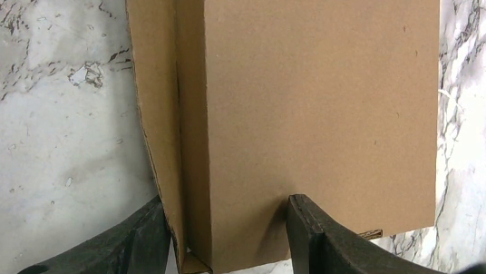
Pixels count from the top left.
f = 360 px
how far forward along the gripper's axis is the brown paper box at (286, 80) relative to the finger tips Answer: It's 1.3 inches.
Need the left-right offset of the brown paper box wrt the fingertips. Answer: It's 0.9 inches to the right.
